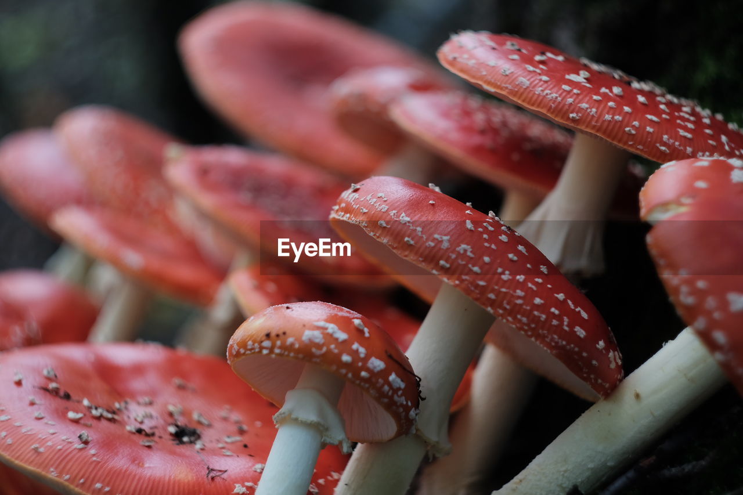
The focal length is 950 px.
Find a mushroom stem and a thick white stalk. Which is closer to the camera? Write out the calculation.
Mushroom stem: pixel (577, 206), depth ≈ 34.4 cm
Thick white stalk: pixel (625, 421), depth ≈ 30.1 cm
Comparison: 30.1 < 34.4
Answer: thick white stalk
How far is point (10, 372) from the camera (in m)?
0.327
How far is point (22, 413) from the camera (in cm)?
30.8
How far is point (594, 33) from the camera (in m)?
0.466
